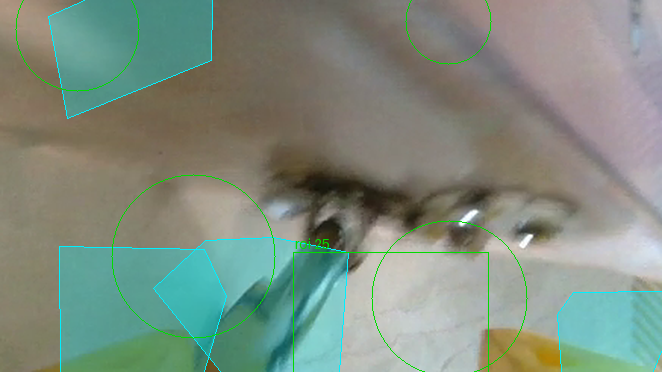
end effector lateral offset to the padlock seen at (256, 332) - 1.4 centimetres to the left.
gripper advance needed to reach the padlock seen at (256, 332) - 1.1 centimetres.
